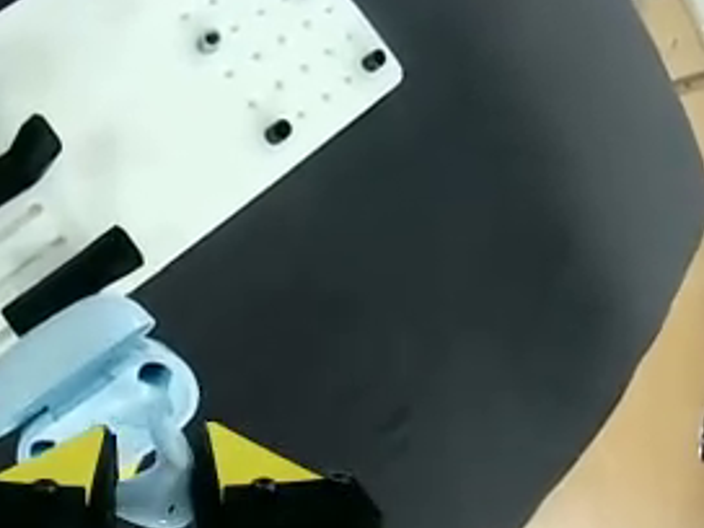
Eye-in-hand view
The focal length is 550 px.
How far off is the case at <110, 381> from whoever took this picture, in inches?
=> 4.6
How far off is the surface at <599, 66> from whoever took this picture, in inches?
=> 17.6
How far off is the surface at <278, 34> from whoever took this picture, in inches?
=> 11.3
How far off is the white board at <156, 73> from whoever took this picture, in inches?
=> 10.0
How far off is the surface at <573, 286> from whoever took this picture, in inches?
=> 16.2
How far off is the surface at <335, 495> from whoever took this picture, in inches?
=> 3.5
